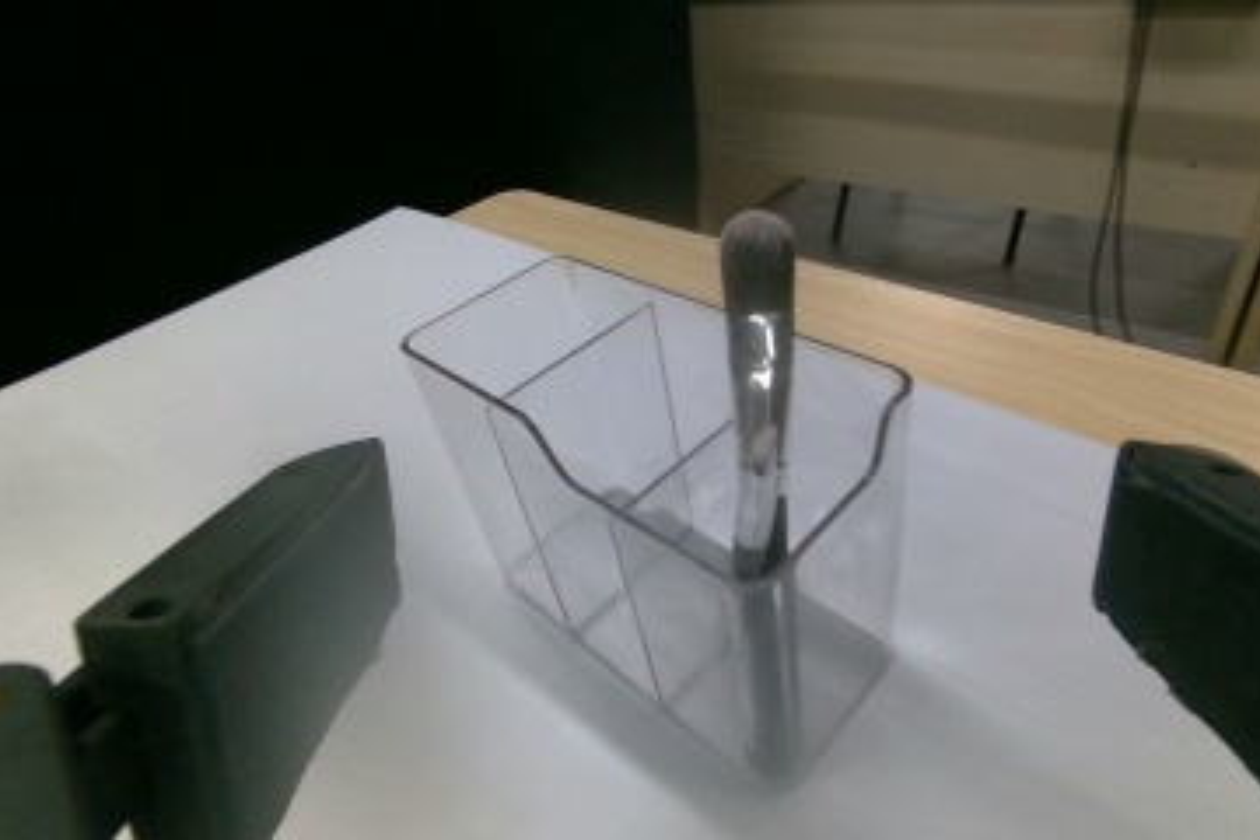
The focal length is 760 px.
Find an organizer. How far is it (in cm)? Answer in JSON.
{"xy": [572, 376], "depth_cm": 20.4}
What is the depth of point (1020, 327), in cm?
38.5
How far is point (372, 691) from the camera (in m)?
0.241
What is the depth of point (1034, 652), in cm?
21.8
